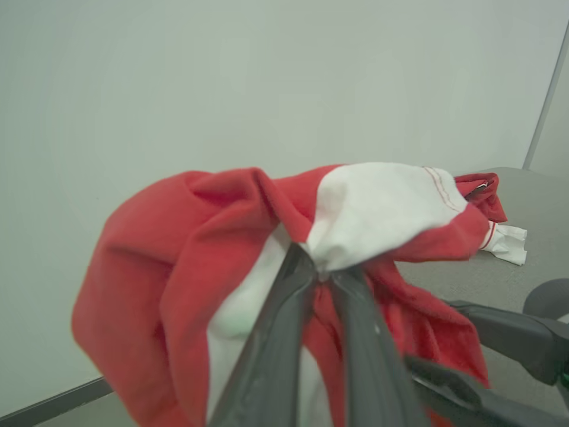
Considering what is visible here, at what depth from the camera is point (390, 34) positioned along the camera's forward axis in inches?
27.30

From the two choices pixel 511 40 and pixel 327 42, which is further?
pixel 511 40

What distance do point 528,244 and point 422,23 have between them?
621 mm

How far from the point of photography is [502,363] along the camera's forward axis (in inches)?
13.47

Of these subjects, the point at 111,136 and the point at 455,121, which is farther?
the point at 455,121

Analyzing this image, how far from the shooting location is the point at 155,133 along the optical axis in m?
0.524

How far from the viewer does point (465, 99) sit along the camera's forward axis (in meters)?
0.967

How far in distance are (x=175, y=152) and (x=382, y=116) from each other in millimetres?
550

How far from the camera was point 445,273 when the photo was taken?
0.463m

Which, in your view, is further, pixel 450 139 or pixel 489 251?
pixel 450 139

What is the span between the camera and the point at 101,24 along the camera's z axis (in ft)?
1.426

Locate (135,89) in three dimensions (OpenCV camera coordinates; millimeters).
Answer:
(-235, -198, 486)

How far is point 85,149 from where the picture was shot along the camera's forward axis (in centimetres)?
48.1

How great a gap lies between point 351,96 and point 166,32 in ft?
1.382

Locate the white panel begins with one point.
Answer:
(337, 241)

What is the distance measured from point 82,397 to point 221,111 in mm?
650

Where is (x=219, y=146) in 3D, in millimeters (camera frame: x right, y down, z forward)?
(-126, -132, 589)

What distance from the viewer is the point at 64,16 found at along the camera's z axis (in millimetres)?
412
